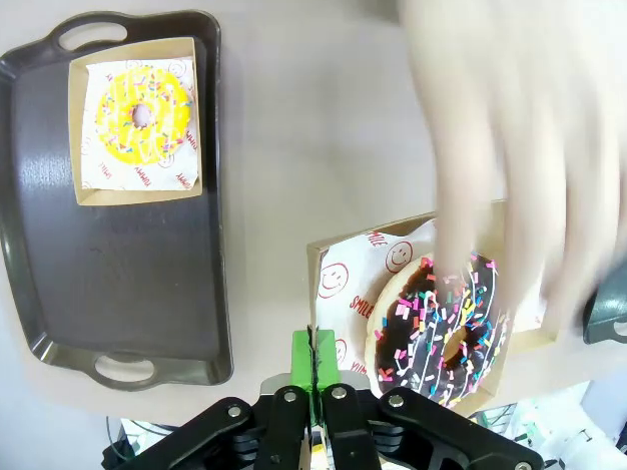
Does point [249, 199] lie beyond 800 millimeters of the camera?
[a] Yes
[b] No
b
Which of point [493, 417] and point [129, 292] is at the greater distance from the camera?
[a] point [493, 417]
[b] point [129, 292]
a
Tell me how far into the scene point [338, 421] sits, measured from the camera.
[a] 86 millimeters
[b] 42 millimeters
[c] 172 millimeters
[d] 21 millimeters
a
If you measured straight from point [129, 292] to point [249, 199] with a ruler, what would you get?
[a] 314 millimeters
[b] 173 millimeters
b
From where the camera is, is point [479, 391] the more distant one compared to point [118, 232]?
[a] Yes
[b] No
b
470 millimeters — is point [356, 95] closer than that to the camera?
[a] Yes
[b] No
a
